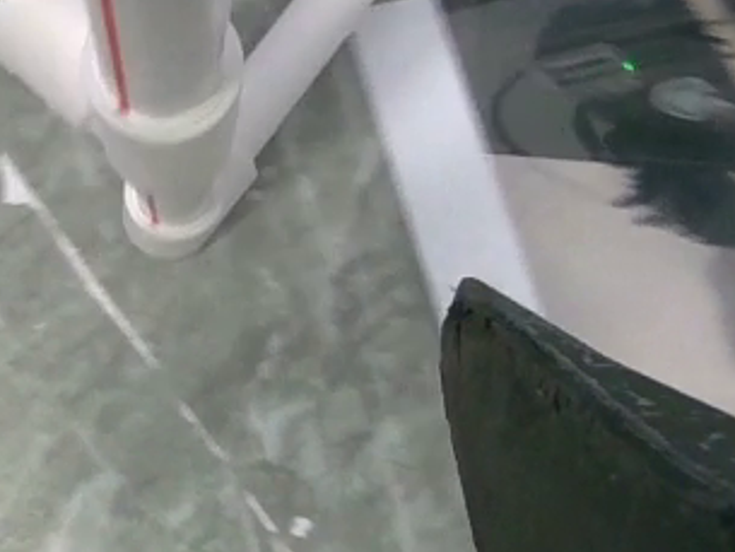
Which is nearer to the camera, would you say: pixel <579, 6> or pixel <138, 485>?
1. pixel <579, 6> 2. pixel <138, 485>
2.
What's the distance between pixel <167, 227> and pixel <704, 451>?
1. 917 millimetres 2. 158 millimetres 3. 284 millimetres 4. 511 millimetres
3.
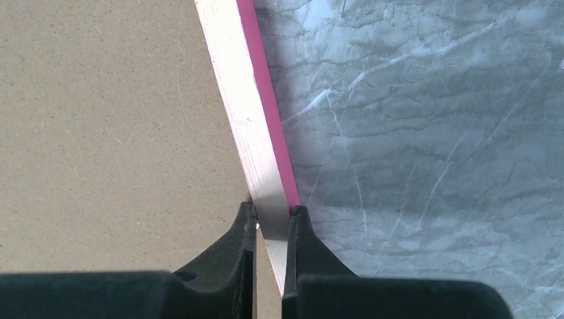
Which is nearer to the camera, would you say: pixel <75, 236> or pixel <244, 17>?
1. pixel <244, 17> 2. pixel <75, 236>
1.
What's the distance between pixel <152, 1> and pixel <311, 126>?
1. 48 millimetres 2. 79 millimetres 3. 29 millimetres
2.
